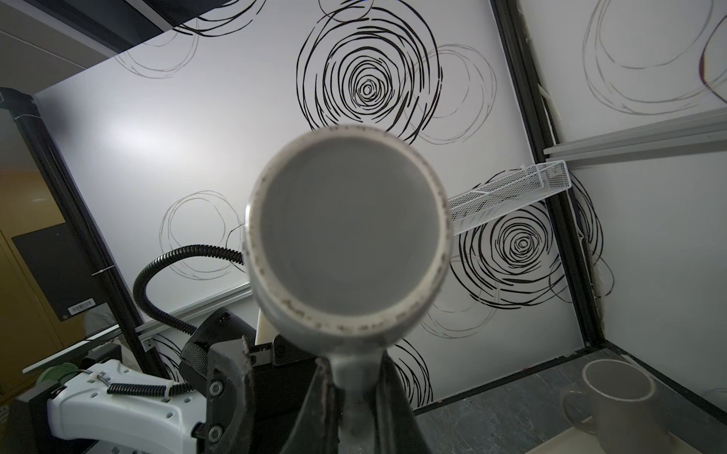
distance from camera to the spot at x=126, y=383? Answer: 29 cm.
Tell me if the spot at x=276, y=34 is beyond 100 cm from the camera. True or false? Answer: False.
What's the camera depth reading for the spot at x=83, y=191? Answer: 59 cm.
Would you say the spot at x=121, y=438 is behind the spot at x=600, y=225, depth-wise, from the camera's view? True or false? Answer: False.
